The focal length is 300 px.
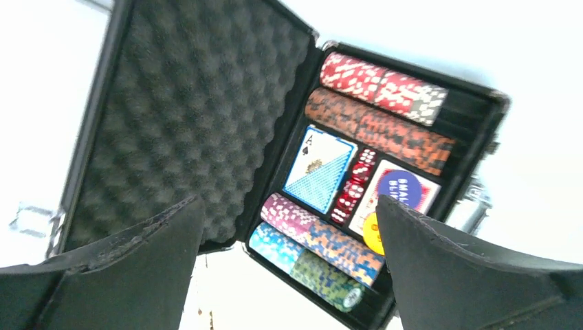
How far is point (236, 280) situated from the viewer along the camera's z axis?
45.6 centimetres

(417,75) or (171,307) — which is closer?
(171,307)

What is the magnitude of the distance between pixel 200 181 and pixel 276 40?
0.174 meters

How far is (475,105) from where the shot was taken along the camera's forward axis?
0.293 m

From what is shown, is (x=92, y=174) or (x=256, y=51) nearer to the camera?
(x=92, y=174)

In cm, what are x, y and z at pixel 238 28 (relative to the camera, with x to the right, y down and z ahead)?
(-5.1, -13.0, 27.9)

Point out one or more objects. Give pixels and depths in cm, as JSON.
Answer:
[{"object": "open case", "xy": [192, 103], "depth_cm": 27.6}]

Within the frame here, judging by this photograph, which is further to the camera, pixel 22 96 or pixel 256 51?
pixel 22 96

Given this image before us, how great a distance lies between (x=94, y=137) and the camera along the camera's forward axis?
22.6 centimetres

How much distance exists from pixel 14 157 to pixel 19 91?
0.076 metres

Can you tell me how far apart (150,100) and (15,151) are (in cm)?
21.4

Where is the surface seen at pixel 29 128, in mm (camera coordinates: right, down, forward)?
(-309, -44, 342)

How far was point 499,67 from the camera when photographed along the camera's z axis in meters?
0.306

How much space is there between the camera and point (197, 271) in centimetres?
49.0

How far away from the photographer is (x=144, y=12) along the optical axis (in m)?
0.213

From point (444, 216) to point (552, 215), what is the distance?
0.102m

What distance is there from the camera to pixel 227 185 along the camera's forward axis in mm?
359

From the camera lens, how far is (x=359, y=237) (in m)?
0.345
